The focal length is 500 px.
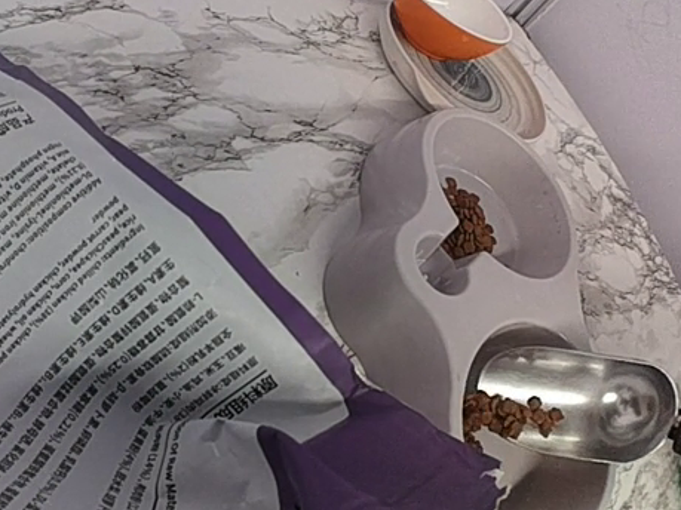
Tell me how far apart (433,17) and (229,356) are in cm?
33.2

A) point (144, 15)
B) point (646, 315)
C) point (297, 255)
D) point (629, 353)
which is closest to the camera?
point (297, 255)

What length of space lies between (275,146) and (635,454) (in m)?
0.277

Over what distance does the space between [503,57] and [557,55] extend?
23.0 centimetres

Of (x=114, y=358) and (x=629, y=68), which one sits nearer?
(x=114, y=358)

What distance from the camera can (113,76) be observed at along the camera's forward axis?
272mm

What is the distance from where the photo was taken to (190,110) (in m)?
0.287

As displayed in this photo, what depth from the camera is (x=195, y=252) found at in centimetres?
12.4

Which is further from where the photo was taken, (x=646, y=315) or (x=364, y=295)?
(x=646, y=315)

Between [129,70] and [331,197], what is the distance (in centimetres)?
15.1

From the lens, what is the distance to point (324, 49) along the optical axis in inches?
14.79

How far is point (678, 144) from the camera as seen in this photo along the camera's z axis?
53.3 cm

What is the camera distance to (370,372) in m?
0.258

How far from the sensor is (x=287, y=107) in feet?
1.069

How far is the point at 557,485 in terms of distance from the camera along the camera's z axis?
265mm

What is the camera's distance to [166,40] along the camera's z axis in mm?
305

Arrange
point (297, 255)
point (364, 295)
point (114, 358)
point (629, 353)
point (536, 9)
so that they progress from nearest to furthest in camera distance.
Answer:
1. point (114, 358)
2. point (364, 295)
3. point (297, 255)
4. point (629, 353)
5. point (536, 9)

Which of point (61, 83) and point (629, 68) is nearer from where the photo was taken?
point (61, 83)

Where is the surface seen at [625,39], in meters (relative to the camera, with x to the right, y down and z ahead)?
(0.389, -0.293, 0.565)

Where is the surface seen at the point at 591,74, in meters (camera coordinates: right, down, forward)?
(0.353, -0.252, 0.614)

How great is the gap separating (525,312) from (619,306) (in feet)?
0.716

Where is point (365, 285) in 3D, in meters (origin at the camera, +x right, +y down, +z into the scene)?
(0.013, 0.015, 0.252)

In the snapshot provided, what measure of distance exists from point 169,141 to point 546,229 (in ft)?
0.864
